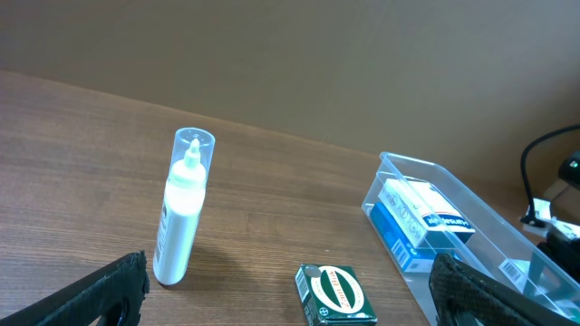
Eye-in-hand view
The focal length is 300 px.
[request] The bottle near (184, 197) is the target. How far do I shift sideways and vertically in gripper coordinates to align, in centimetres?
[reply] left 7.9 centimetres and down 4.7 centimetres
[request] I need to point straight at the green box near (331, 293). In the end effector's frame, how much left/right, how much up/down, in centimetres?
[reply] right 3.9 centimetres and down 16.3 centimetres
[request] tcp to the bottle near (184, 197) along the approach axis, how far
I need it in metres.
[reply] about 0.114 metres
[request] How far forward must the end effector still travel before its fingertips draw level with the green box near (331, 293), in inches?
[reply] about 5.0 inches
